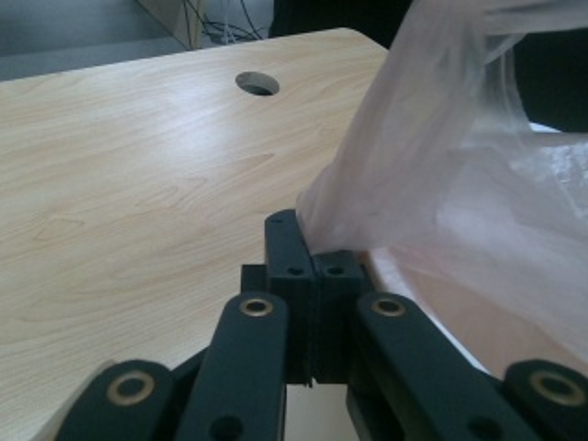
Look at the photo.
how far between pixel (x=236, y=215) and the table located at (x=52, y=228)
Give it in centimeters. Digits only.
12.6
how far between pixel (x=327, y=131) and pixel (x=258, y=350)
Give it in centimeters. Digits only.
36.5
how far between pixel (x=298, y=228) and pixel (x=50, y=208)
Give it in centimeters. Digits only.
22.7
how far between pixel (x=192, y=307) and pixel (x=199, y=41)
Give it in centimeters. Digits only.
157.6
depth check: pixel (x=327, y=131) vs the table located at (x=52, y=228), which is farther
pixel (x=327, y=131)
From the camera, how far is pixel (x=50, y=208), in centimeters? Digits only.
25.9
